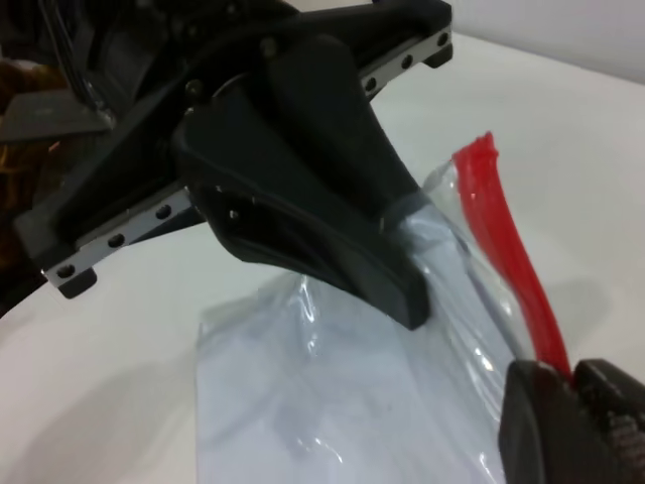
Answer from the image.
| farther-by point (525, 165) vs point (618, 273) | 8.7 centimeters |
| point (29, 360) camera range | 55.8 centimeters |
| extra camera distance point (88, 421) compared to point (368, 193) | 29.7 centimeters |
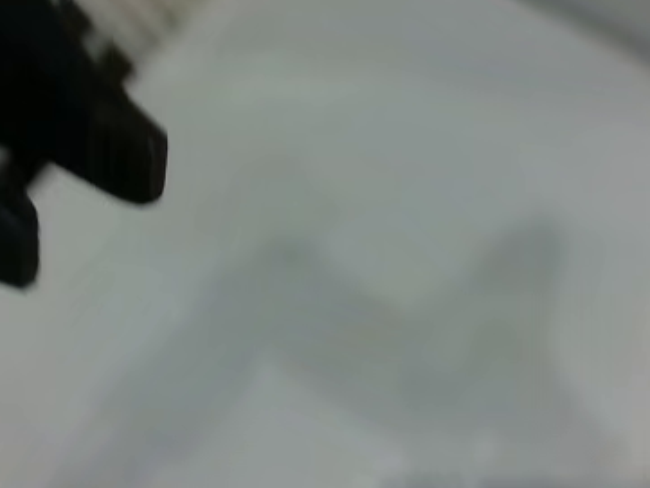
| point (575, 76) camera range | 65.4 centimeters |
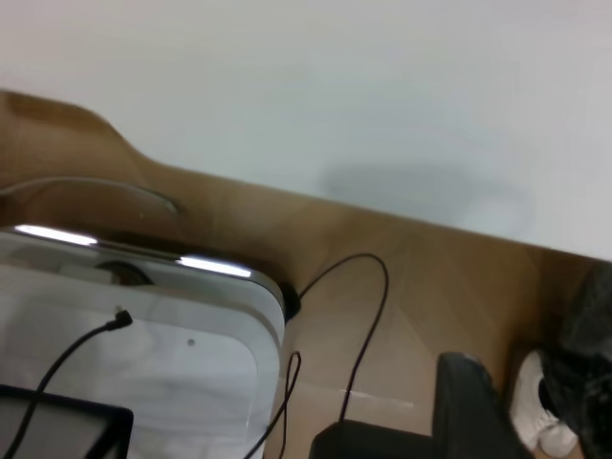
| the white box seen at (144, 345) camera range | 68.4 centimeters |
